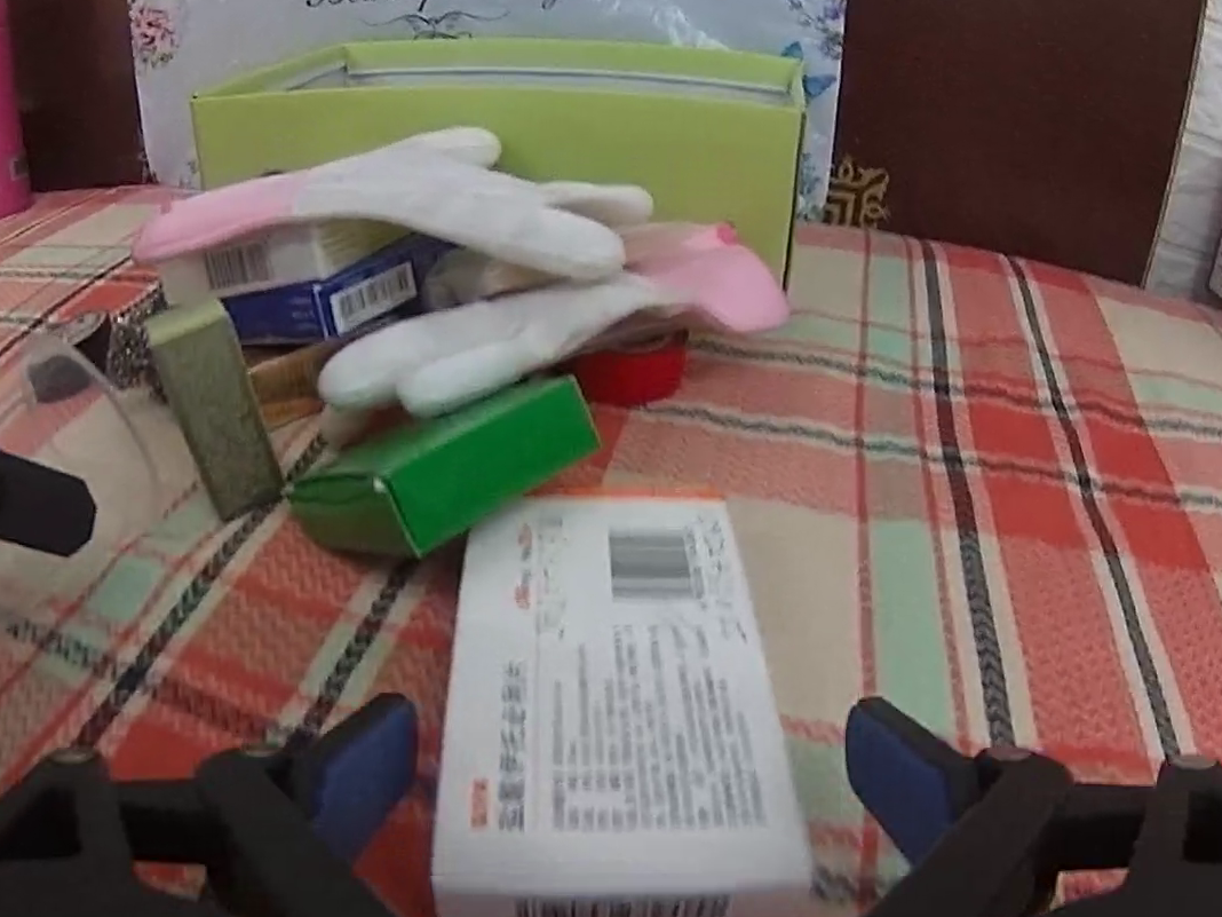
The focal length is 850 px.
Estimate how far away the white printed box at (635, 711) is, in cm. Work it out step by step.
Actual span ~ 5.7 cm
Opposite edges: (445, 714), (777, 710)
Apparent span = sqrt((777 - 445)**2 + (714 - 710)**2) = 332 px
Distance from the camera = focal length * actual span / apparent span = 850 * 5.7 / 332 = 14.6 cm
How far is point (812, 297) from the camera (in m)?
0.362
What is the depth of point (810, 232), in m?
0.430
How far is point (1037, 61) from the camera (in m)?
0.385
